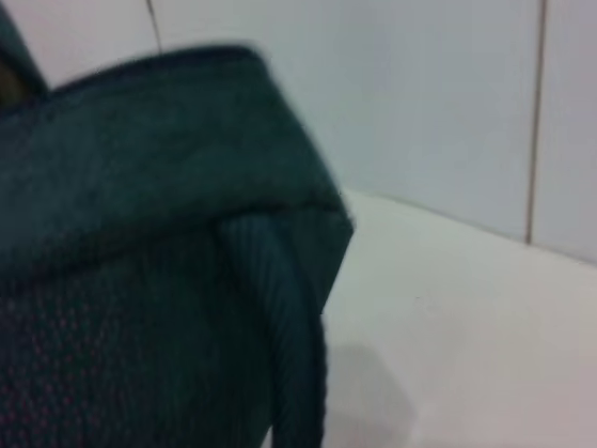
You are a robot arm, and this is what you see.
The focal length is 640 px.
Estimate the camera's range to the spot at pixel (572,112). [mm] The depth is 338 mm.
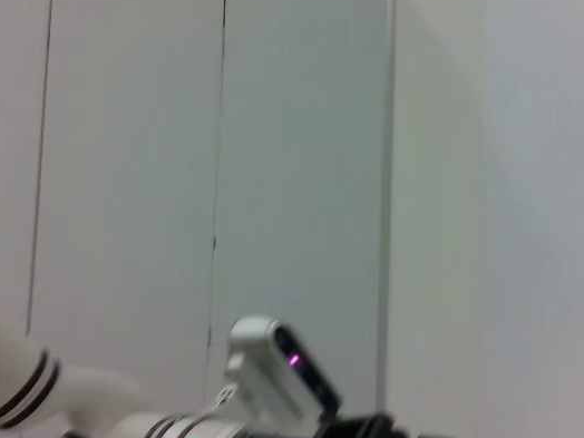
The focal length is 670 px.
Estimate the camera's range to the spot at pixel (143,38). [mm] The depth is 1506 mm.
